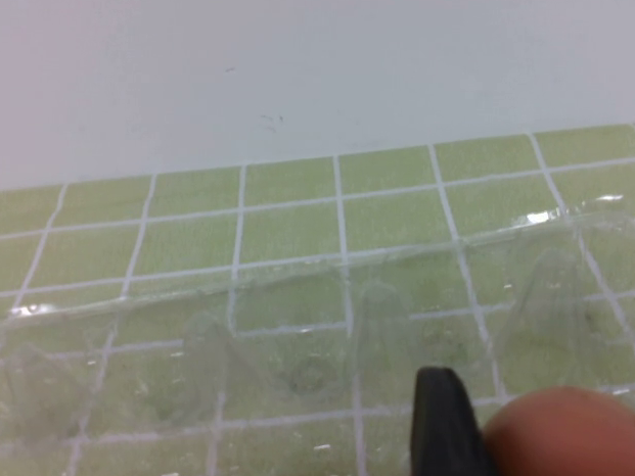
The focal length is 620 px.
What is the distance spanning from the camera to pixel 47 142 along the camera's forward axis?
320mm

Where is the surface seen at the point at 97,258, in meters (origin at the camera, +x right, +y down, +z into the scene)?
(-0.101, 0.010, 0.285)

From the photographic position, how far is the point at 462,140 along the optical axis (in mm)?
319

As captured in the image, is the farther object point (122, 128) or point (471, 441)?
point (122, 128)

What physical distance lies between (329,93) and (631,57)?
141 mm

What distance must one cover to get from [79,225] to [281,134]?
10.9 cm

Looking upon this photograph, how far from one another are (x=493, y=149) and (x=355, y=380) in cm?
14.9

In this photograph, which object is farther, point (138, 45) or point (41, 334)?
point (138, 45)

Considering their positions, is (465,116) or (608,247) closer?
(608,247)

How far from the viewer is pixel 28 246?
297mm

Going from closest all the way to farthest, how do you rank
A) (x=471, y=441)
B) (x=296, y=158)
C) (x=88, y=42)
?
(x=471, y=441) < (x=88, y=42) < (x=296, y=158)

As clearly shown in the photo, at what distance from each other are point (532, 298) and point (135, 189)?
0.659 feet

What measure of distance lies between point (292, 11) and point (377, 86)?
0.174 ft

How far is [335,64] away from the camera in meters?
0.293

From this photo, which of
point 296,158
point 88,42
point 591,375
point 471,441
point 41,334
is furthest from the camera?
point 296,158

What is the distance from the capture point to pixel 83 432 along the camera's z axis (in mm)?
219

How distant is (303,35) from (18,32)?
0.127 meters

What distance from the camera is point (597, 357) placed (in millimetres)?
220

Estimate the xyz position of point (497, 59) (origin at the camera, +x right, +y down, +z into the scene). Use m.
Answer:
(0.084, -0.083, 0.292)

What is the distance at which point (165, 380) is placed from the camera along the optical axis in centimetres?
23.1

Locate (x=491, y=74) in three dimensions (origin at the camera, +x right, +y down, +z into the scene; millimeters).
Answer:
(82, -78, 297)

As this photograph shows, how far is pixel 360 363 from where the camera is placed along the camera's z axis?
22.8 centimetres

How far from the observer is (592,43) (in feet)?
0.945
